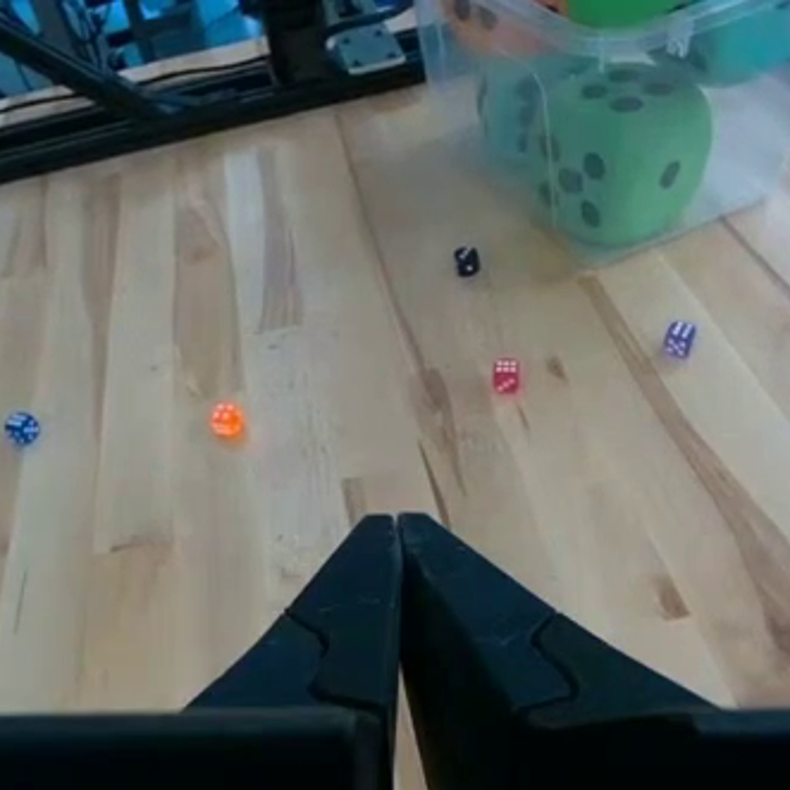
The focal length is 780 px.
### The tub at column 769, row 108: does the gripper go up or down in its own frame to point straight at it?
Move up.

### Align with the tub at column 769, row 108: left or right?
Confirmed: right.

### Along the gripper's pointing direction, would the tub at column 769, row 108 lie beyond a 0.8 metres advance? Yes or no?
no

